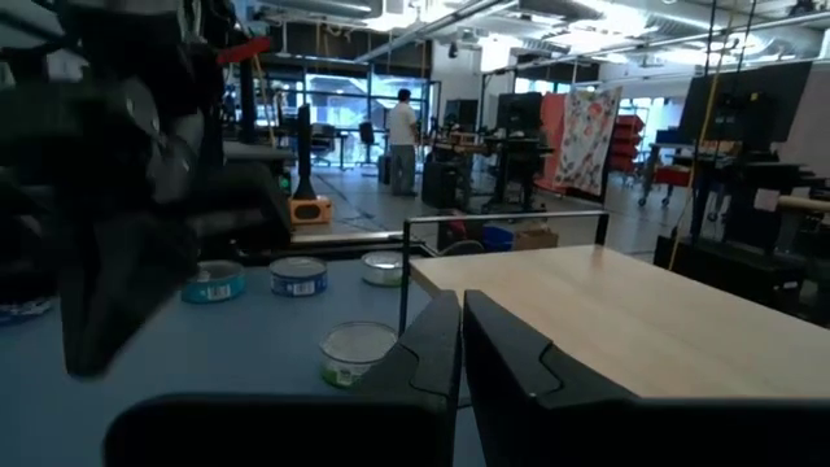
Judging by the image, how wide do you think the blue-sided tin at (298, 273) is? Use inches. A rough figure will do. Number only.
Answer:
3
Give me the range from the camera to the blue-sided tin at (298, 273). Use inches. A rough figure will do. Number only.
Answer:
24
